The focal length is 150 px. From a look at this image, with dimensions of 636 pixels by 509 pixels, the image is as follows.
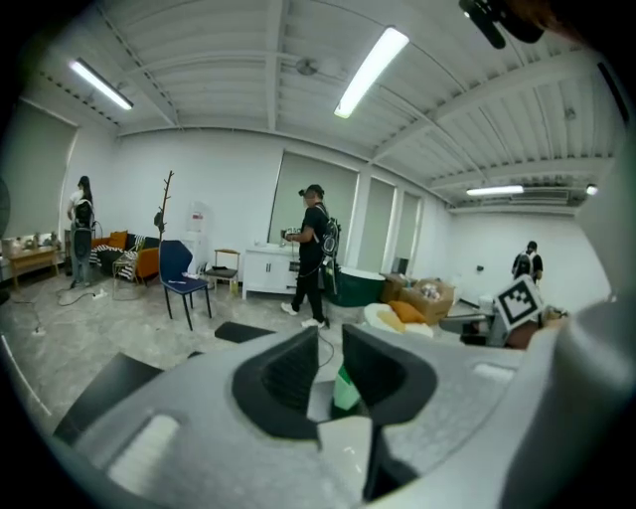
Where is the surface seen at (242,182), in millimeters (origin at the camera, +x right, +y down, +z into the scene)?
(-1343, -1145, 2186)

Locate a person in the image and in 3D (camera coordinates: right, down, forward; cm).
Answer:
(312, 253), at (-11.8, 1.7, 153.4)

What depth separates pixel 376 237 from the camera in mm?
3119

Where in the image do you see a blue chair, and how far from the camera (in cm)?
[185, 282], 116.4 cm

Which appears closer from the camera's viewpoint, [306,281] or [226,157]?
[306,281]

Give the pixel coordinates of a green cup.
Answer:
[344,389]

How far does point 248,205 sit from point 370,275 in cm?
238.6

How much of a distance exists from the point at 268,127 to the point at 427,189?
11.564 feet

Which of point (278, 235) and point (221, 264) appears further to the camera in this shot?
point (278, 235)

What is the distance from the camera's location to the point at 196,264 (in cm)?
186.2

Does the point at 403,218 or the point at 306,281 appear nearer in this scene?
the point at 306,281

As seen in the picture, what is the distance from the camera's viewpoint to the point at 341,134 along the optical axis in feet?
7.104

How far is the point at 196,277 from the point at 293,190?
6.578 feet

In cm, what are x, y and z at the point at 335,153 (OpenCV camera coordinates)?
(21.5, -186.2, 255.8)

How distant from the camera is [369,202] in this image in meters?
2.961

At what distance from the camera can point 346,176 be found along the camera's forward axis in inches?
108.83

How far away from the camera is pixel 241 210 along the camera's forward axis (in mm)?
2247

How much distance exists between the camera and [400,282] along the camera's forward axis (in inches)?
93.57

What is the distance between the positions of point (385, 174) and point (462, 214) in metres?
2.735

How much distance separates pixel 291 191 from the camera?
2.514 meters
